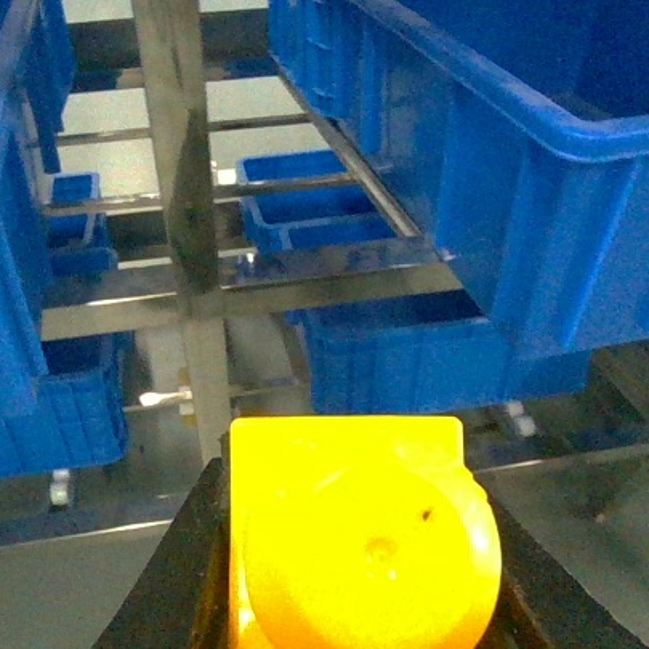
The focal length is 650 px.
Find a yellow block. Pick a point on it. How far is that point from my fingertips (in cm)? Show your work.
Where the fingertips would meet: at (333, 484), depth: about 10.0 cm
Yellow block: at (362, 566), depth: about 6.8 cm
Ahead = object depth - fingertip depth = 6.8 - 10.0 = -3.2 cm
Right of the fingertips: about 0.0 cm
Down from the fingertips: about 0.1 cm
Total distance = sqrt(ahead^2 + right^2 + down^2) = sqrt((-3.2)^2 + 0.0^2 + 0.1^2) = 3.2 cm
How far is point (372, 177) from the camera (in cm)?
71.5
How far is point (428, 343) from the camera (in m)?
0.87
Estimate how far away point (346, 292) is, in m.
0.57
